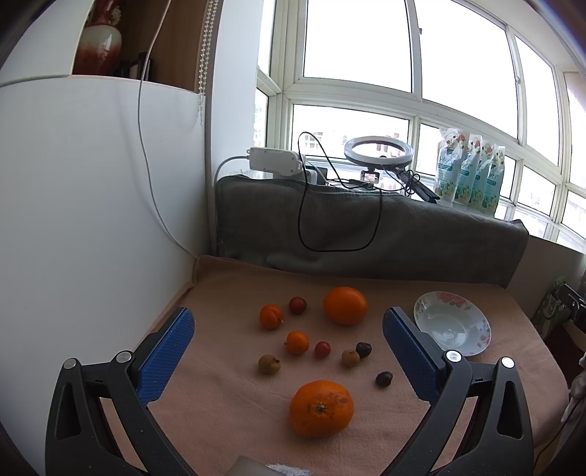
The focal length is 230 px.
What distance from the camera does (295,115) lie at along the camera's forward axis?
1.050 meters

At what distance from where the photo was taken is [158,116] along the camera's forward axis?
25.9cm

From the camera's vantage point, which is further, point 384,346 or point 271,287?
point 271,287

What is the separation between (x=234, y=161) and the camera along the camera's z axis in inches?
19.06

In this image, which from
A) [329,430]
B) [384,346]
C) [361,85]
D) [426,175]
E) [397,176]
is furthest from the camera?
[426,175]

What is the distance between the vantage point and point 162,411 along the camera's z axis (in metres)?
0.187

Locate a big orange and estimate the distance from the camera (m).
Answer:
(321, 408), 0.184 m

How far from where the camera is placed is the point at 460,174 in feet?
1.676

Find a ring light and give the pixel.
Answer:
(378, 150)

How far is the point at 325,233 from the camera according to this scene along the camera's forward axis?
43.3cm

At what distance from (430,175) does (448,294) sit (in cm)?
91.9

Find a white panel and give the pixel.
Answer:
[84,205]

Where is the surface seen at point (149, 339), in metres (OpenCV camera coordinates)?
(-0.059, 0.041, 0.075)

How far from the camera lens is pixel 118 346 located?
227 millimetres

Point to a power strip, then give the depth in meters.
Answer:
(275, 161), 0.433 meters

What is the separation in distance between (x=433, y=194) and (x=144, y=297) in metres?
0.596

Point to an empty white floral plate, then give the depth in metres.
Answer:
(451,328), 0.328 metres

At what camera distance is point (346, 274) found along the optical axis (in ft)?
1.489

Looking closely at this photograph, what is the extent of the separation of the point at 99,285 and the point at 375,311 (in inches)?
17.62

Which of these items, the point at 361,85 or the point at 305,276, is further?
the point at 361,85

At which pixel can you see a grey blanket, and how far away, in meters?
[366, 234], 0.423 meters

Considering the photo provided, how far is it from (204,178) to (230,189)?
6.5cm

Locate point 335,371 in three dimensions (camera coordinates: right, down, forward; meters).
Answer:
(0.067, 0.181, 0.278)
